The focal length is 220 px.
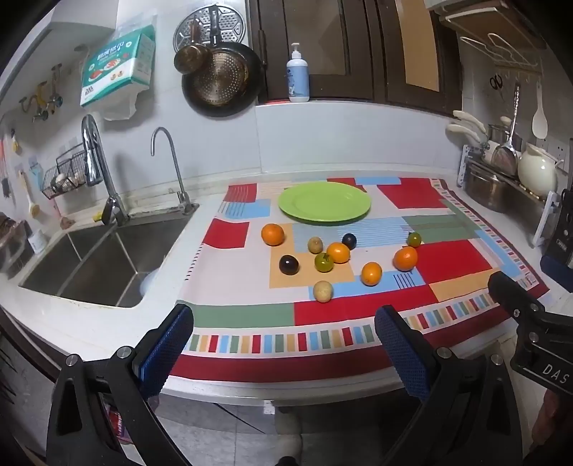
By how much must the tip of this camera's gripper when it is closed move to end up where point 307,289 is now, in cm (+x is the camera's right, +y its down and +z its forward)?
(3.3, 2.9, 17.2)

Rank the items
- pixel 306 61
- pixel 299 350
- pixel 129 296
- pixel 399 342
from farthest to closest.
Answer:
1. pixel 129 296
2. pixel 306 61
3. pixel 299 350
4. pixel 399 342

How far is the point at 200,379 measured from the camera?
0.196 meters

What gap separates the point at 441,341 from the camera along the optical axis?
199mm

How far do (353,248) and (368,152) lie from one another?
384mm

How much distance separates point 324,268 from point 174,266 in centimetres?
26.0

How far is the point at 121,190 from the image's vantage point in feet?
2.055

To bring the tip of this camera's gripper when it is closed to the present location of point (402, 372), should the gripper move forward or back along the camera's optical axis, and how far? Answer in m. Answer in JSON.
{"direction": "back", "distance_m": 0.061}

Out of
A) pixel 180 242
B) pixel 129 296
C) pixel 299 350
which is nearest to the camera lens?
pixel 299 350

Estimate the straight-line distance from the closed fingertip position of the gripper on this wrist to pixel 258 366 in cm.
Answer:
13.0

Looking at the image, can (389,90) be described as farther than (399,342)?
Yes

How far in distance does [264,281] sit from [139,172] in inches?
24.00

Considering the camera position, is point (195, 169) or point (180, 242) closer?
point (180, 242)

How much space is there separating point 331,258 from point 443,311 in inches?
7.36

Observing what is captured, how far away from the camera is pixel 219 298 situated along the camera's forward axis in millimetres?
298

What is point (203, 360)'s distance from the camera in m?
0.217

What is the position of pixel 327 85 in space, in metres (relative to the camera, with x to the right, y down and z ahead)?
(0.131, -0.472, 0.528)

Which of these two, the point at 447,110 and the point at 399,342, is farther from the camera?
the point at 447,110

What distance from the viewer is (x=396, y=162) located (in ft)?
1.980

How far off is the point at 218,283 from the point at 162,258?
0.423m

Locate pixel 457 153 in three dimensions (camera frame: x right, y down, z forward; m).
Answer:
(0.625, -0.323, 0.560)

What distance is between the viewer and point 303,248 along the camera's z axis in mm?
380

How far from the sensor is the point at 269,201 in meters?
0.554

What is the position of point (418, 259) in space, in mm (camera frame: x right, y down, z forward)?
(230, 28, 327)

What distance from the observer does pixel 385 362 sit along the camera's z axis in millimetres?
196

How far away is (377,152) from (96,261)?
3.022 ft

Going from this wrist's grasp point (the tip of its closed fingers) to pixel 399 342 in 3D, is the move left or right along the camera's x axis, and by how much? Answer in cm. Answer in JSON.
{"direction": "right", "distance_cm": 4.9}
